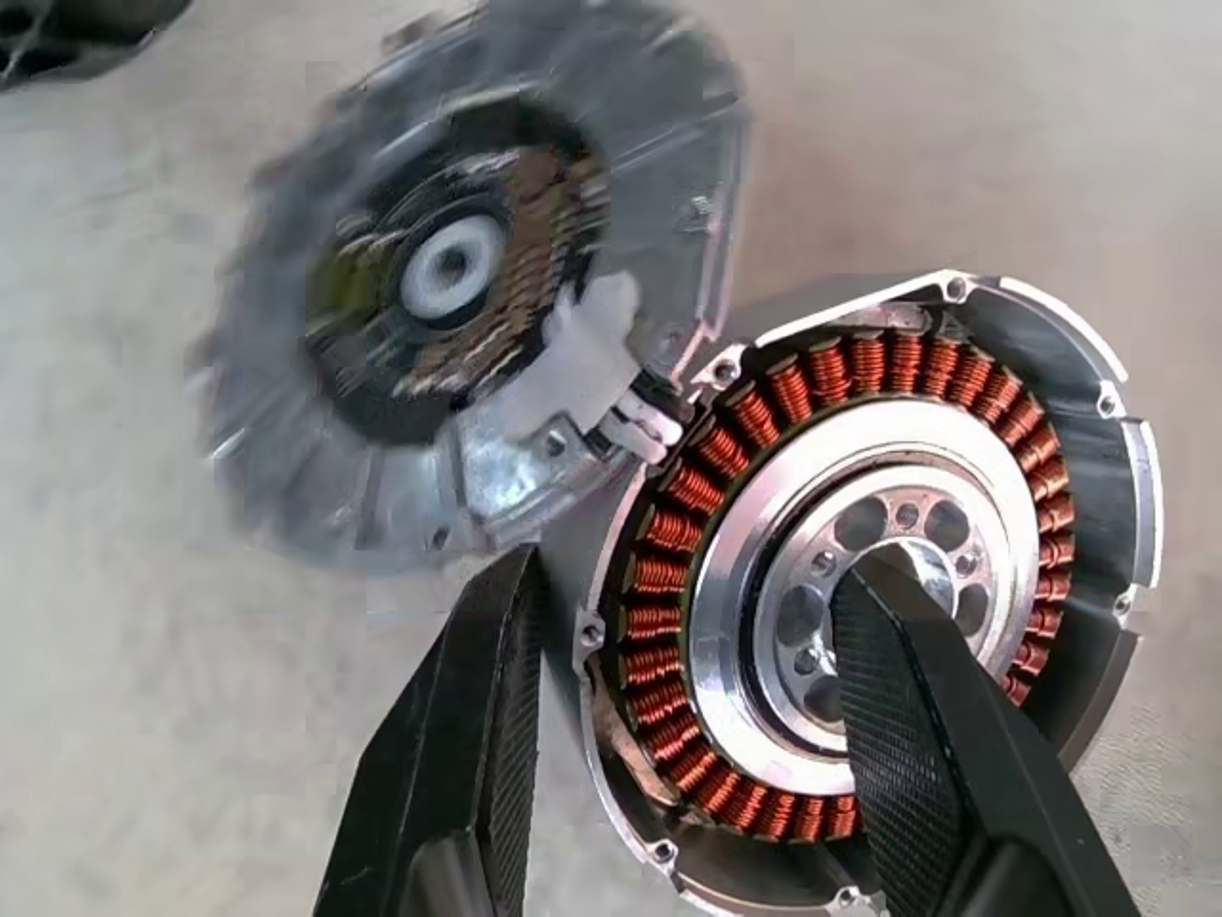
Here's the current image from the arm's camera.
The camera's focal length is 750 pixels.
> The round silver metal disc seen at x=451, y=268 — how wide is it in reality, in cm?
2.0 cm
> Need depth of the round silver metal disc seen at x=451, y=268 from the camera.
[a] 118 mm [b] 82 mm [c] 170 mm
a
